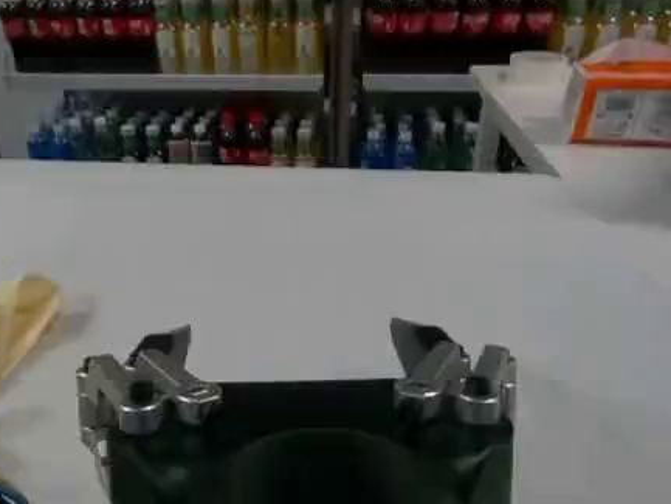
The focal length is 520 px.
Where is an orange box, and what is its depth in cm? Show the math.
Pixel: (637, 103)
Edges: (642, 61), (642, 144)
Size in the image = 144 - 61 = 83 px
True size: about 10.5 cm
Depth = focal length * true size / size in the image = 520 * 10.5 / 83 = 65.8 cm
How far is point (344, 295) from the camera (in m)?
0.398
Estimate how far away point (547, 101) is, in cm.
84.0
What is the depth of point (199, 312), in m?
0.383
